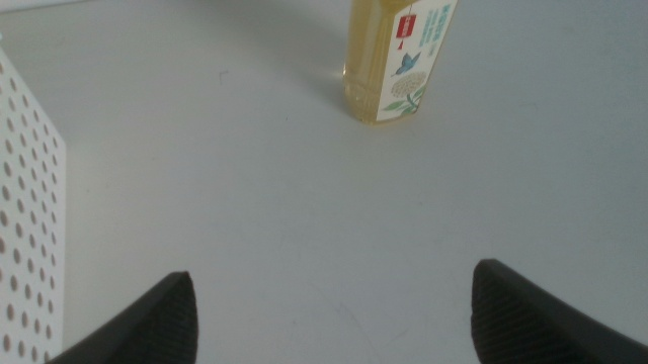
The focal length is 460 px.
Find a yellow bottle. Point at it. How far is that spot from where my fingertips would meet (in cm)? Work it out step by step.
Where the fingertips would meet: at (339, 301), depth ≈ 11.9 cm
Yellow bottle: at (397, 26), depth ≈ 27.7 cm
Forward = object depth − fingertip depth = 27.7 − 11.9 = 15.8 cm
Right of the fingertips ≈ 4.0 cm
Down from the fingertips ≈ -12.5 cm
Straight-line distance = √(forward² + right² + down²) = √(15.8² + 4.0² + (-12.5)²) = 20.5 cm
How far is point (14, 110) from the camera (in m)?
0.262
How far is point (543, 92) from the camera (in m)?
0.404
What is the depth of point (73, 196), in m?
0.340
